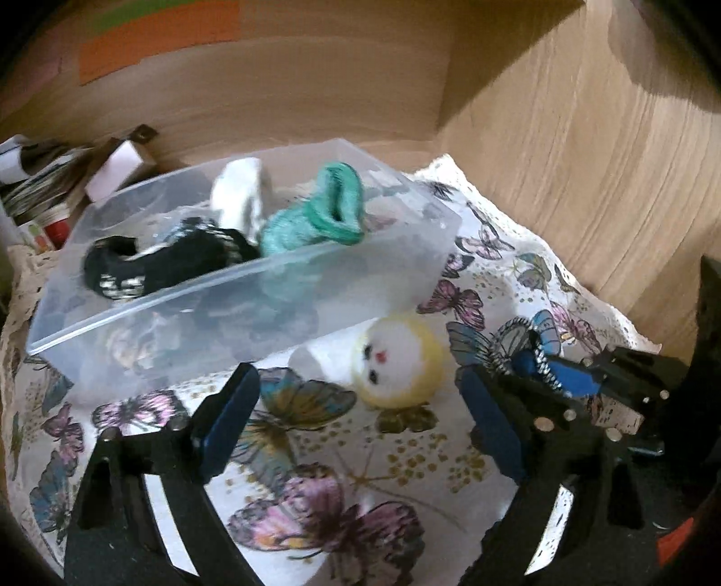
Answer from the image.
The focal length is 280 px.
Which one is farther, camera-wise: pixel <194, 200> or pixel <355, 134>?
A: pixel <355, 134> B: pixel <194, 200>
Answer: A
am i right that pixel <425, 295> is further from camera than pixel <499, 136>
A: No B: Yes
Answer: A
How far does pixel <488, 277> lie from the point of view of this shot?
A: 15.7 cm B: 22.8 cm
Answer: B
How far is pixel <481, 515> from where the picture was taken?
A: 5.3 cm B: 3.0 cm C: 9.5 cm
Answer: C
